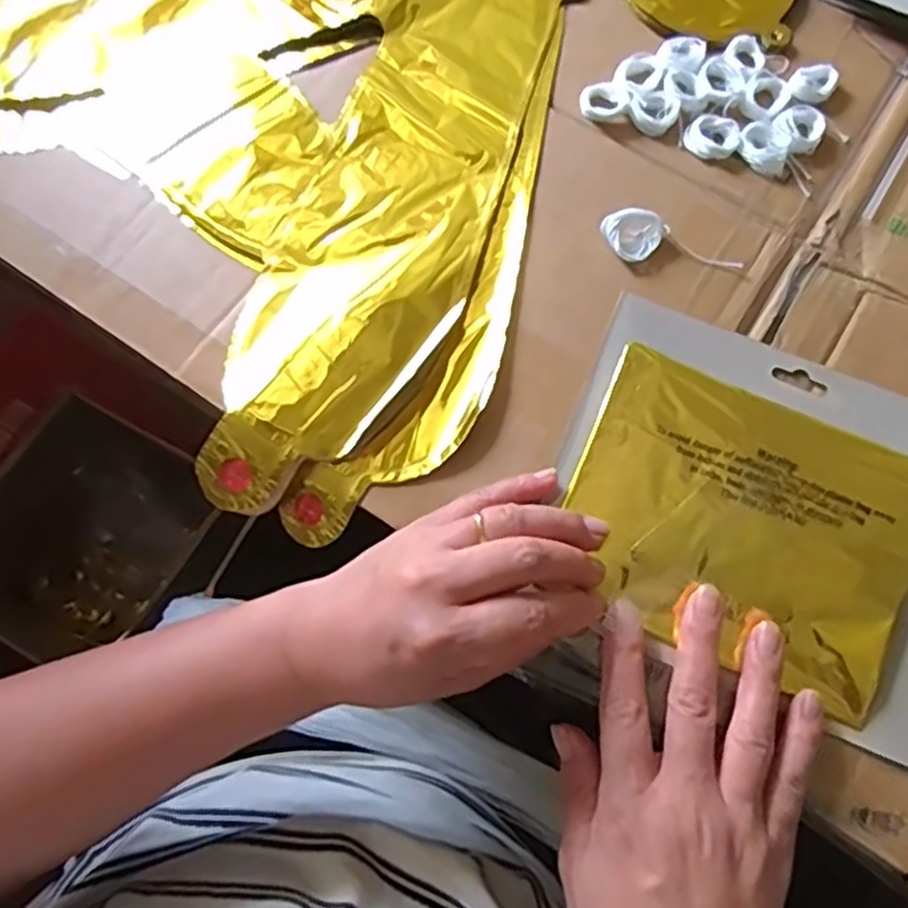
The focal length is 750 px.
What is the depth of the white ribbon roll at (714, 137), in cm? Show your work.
Opposite edges: (680, 138), (740, 137)
Actual size ≈ 3.4 cm
Size in the image = √((740 − 680)² + (138 − 137)²) = 60 px
Distance from the camera = focal length × actual size ÷ size in the image = 750 × 3.4 ÷ 60 = 42.5 cm
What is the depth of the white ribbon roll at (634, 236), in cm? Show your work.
Opposite edges: (609, 213), (647, 259)
Actual size ≈ 3.1 cm
Size in the image = √((647 − 609)² + (259 − 213)²) = 60 px
Distance from the camera = focal length × actual size ÷ size in the image = 750 × 3.1 ÷ 60 = 38.8 cm
